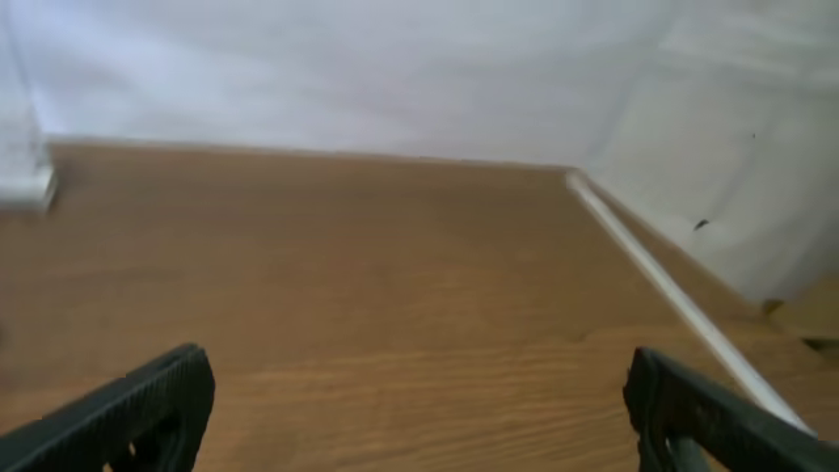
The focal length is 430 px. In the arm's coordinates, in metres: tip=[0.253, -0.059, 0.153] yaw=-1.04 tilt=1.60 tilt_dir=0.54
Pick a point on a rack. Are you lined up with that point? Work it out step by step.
Rack: at (24, 171)
Going straight down, the gripper lands: below the image
Error right in the image ≈ -0.334 m
Error up in the image ≈ 0.246 m
Image right, in the arm's axes = (cos(yaw), sin(yaw)) = (cos(-1.04), sin(-1.04)) = (0.506, -0.862)
Image up, in the arm's axes = (-sin(yaw), cos(yaw)) = (0.862, 0.506)
Move = error right · image right + error up · image up = -0.334 · (0.506, -0.862) + 0.246 · (0.862, 0.506) = (0.043, 0.412) m
Target = tip + move = (0.253, -0.059) + (0.043, 0.412) = (0.296, 0.353) m
Distance to move = √(0.043² + 0.412²) = 0.414 m
Lined up (within 0.02 m)? 0.414 ≥ 0.02, so no
